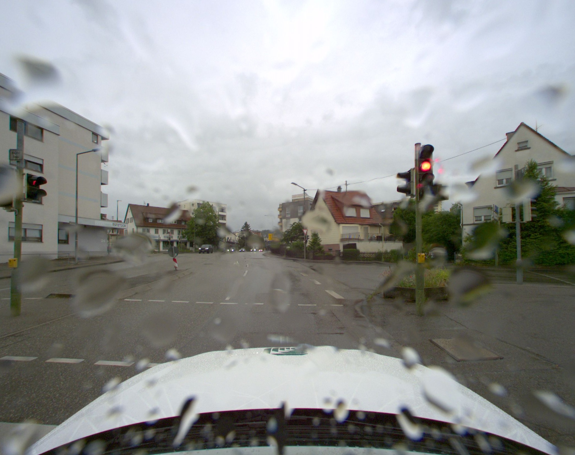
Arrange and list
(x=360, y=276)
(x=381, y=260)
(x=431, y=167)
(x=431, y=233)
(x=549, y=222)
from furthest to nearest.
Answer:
(x=431, y=233)
(x=381, y=260)
(x=549, y=222)
(x=360, y=276)
(x=431, y=167)

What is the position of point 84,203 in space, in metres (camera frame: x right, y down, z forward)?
(-22.49, -2.60, 29.22)

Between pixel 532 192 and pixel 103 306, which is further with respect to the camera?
pixel 532 192

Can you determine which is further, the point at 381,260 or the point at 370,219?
the point at 370,219

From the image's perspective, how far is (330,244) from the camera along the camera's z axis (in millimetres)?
34079

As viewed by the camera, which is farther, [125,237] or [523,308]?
[125,237]

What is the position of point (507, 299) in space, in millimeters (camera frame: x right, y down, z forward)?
(5362, 1744, 6528)

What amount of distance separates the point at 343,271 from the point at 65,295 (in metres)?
12.7

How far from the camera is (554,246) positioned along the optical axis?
17.9 meters

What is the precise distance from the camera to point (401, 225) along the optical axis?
3347cm

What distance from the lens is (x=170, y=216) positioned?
7751cm

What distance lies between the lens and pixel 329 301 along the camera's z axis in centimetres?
724

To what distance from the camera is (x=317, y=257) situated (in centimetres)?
3070

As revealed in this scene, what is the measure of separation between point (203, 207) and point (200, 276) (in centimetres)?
6575

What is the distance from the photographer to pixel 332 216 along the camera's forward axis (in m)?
33.6

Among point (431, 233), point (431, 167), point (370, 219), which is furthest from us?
point (370, 219)

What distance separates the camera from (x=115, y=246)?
66.3 meters

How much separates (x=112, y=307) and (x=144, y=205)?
7842 cm

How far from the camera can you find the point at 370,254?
26482 millimetres

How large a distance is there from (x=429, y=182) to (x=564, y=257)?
19.6 metres

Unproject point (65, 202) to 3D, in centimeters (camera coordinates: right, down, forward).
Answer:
(-2279, -246, 2696)

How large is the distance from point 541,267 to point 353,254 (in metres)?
14.9

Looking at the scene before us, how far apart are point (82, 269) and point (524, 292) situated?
21.5 meters
